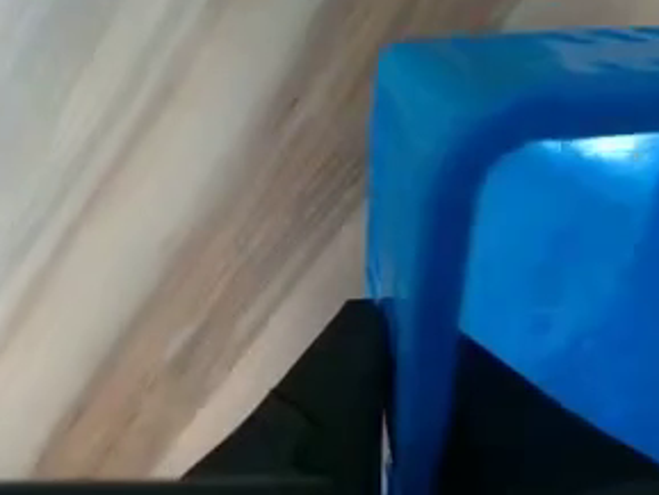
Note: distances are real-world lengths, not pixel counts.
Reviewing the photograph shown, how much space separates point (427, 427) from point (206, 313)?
0.11 metres

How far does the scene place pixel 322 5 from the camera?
5.87 inches

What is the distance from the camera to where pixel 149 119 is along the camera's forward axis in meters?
0.16

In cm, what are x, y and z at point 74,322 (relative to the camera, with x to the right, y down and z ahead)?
(-6.1, 1.8, 17.7)

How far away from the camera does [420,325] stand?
0.242 feet

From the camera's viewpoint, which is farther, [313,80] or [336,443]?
[313,80]

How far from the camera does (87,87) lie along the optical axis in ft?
0.50

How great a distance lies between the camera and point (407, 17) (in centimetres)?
15.2

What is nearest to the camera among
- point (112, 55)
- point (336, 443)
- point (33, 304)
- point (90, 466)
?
point (336, 443)

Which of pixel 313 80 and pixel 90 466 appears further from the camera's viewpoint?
pixel 90 466

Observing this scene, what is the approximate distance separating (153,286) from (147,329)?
0.01 metres

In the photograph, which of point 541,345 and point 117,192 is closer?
point 117,192

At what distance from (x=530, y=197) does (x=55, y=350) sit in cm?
11.8

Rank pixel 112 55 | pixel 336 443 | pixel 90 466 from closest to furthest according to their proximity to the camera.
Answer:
1. pixel 336 443
2. pixel 112 55
3. pixel 90 466

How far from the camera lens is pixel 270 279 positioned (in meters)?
0.18

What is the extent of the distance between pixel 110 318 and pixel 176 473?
5.2 cm

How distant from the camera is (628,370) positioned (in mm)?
190

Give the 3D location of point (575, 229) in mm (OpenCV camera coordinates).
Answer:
(57, -4, 171)

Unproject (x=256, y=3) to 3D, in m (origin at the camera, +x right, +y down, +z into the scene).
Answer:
(-0.015, -0.050, 0.147)

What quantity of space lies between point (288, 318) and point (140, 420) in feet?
0.16

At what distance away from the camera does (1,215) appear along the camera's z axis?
0.532ft

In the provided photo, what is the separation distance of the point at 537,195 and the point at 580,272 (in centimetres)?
2.4

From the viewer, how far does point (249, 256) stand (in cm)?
17.4
